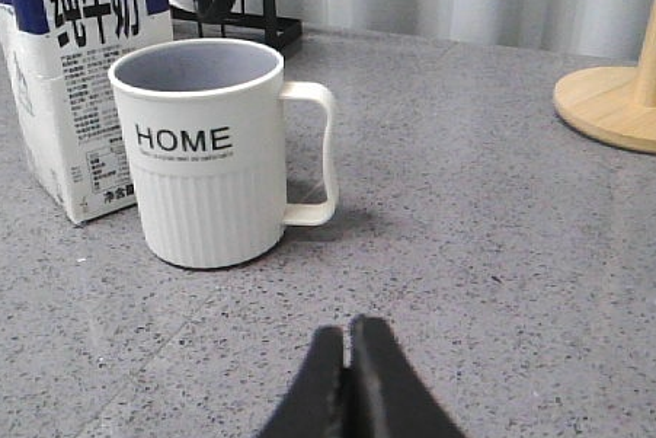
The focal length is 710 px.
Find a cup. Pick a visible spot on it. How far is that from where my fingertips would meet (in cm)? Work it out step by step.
Where the fingertips would meet: at (357, 376), depth ≈ 11.7 cm
Cup: at (200, 101), depth ≈ 31.3 cm
Ahead = object depth − fingertip depth = 31.3 − 11.7 = 19.6 cm
Right of the fingertips ≈ -6.4 cm
Down from the fingertips ≈ -6.6 cm
Total distance = √(ahead² + right² + down²) = √(19.6² + (-6.4)² + (-6.6)²) = 21.6 cm
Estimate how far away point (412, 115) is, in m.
0.533
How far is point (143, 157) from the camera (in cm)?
33.5
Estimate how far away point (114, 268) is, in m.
0.363
